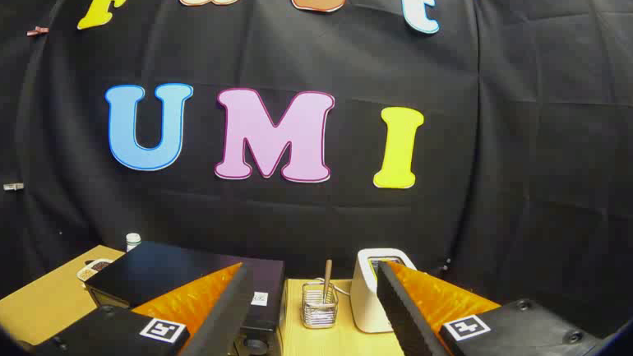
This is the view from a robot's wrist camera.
[request] How far is the spot at column 187, row 135 located from the black toaster oven located at column 173, row 278?
[reply] roughly 52.8 cm
[request] Which would the camera see as farther away: the spot at column 361, row 339 or the spot at column 325, row 105?
[reply] the spot at column 325, row 105
[request] The spot at column 501, row 191 vs the black toaster oven located at column 173, row 278: is the first one nearer the camera? Write 1 for yes and 0 for no.
[reply] 0
